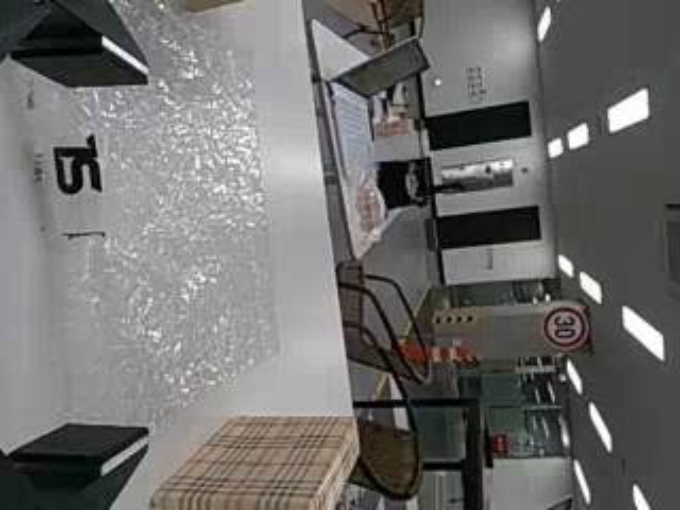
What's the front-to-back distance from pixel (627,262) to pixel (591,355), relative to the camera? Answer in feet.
7.1 ft.
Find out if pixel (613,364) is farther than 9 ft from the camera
Yes.
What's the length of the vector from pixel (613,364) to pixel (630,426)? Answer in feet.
2.8 ft.
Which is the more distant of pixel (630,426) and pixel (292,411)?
Pixel (630,426).
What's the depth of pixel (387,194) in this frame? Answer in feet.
5.3 ft.
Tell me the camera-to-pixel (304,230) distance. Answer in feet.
2.0 ft.
